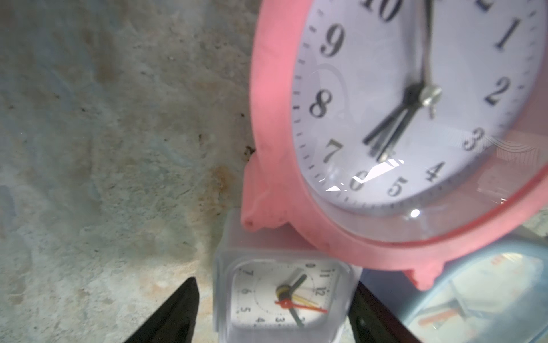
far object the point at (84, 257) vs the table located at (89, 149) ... the point at (84, 257)
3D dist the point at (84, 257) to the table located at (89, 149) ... 5.9 cm
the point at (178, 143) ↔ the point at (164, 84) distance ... 2.2 cm
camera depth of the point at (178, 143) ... 8.4 cm
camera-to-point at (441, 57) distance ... 5.7 cm
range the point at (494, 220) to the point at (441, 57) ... 5.2 cm
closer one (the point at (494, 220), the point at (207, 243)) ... the point at (494, 220)
